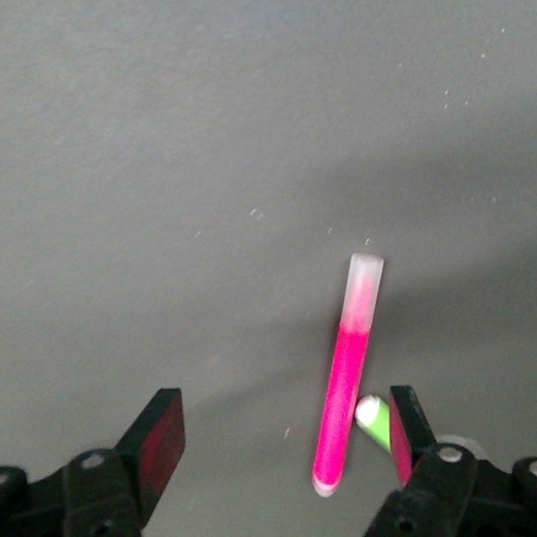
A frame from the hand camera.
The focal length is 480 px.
Q: What is the two-direction offset between the gripper axis and the paler cap @ x=363, y=291?
A: 0.032m right and 0.035m down B: 0.032m right and 0.035m up C: 0.032m left and 0.035m up D: 0.032m left and 0.035m down
A: B
Q: In the direction the gripper is pointing, how far off is the paler cap @ x=363, y=291?
A: 0.070m B: 0.046m
A: A
